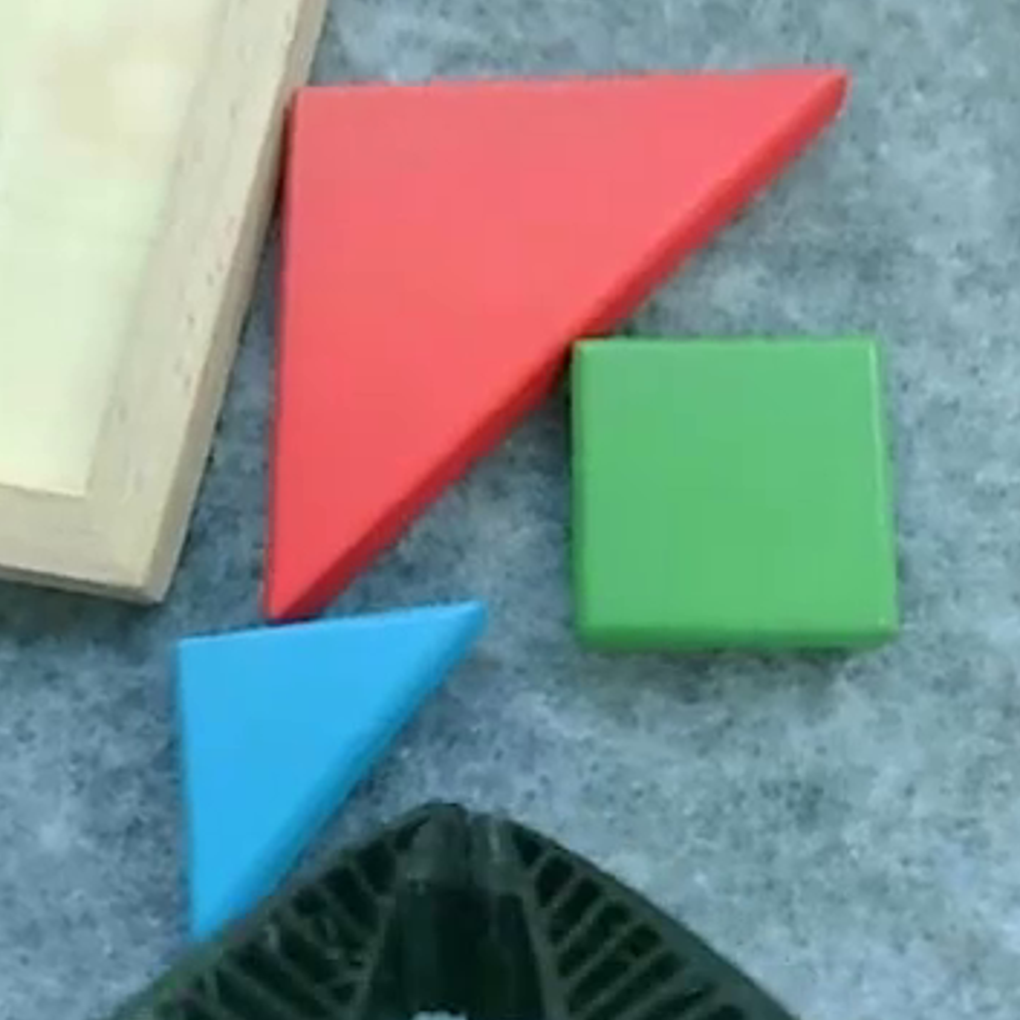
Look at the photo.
Prompt: Is the green square narrow enough to go between the gripper's fingers at their full opening of 5.4 cm? (Y/N)
Response: Y.

Prompt: Compared with the green square, is the red triangle at x=440, y=281 on the right or the left in the picture?
Response: left

Prompt: With respect to the picture, does the red triangle at x=440, y=281 head down or up to reach the green square?
Response: down

Prompt: From the camera's view, to reach the green square, which way must the light blue triangle at x=296, y=726 travel horizontally?
Response: right

